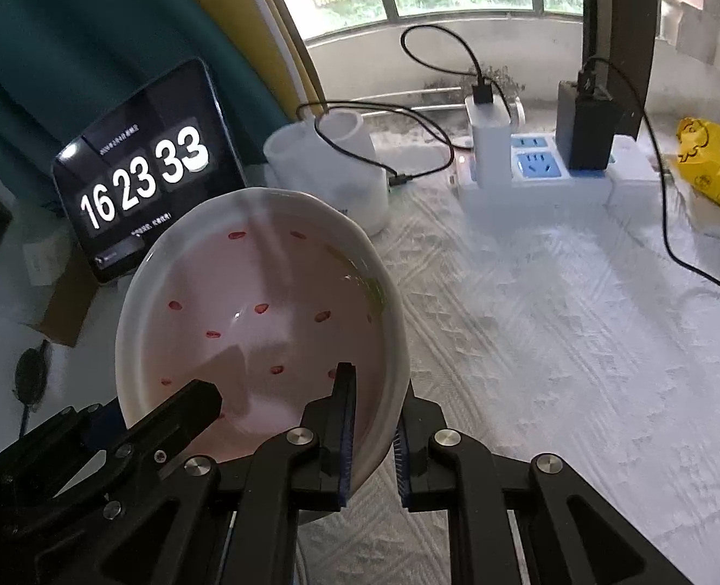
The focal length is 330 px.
Checking: how far is the spot at pixel (219, 79) from my camera right now? Roughly is fine. Don't use digits.
twenty-four centimetres

How much greater is the camera distance to the spot at pixel (418, 345) than to the spot at pixel (230, 246)? Roughly is fine. Don't use digits.
eight centimetres

In this picture, how far from the camera is the spot at pixel (503, 454)? Roughly is fine. Don't use digits.
sixteen centimetres

